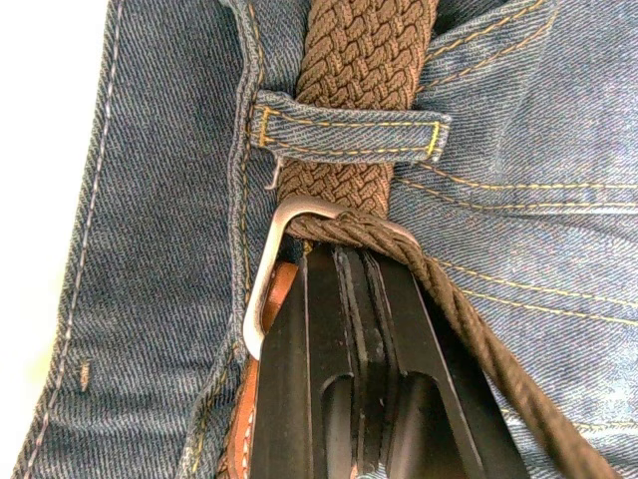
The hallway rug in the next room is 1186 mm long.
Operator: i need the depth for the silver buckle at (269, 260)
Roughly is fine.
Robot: The estimated depth of the silver buckle at (269, 260) from the camera is 4 in.
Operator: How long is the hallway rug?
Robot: 1186 mm
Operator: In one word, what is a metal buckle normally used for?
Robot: Fastening
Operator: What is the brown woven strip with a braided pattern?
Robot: A belt
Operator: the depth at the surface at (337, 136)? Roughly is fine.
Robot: The range from the camera to the surface at (337, 136) is 4 in.
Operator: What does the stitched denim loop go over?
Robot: The brown braided belt
